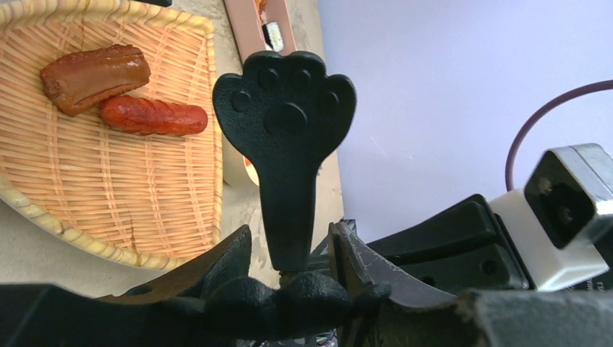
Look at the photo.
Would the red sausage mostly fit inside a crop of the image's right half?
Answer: no
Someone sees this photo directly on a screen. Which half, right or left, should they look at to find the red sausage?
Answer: left
